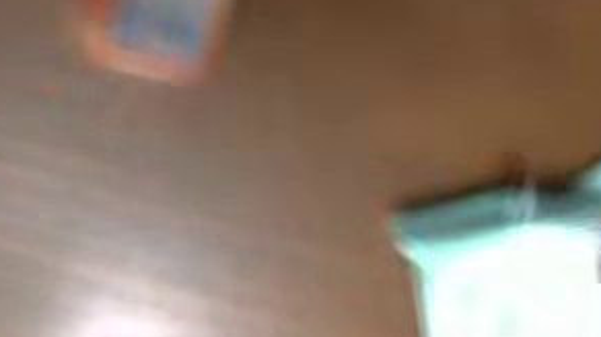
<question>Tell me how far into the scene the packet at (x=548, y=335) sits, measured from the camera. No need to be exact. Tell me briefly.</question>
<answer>Looks like 205 mm.</answer>
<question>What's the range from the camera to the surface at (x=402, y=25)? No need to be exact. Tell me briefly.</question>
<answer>195 mm.</answer>
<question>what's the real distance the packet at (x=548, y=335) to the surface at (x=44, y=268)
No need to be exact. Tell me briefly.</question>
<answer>That's roughly 153 mm.</answer>
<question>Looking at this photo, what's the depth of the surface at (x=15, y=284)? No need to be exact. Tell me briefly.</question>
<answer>I'd say 192 mm.</answer>
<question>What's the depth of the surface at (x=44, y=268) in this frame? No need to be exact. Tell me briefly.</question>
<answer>It's 192 mm away.</answer>
